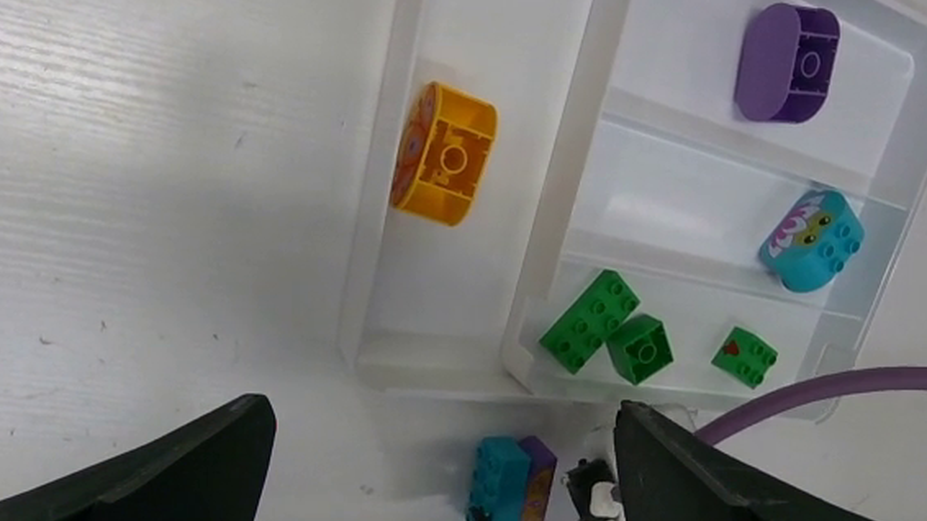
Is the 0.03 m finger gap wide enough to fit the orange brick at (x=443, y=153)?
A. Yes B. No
B
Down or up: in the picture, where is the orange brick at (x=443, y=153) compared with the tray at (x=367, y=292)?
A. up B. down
A
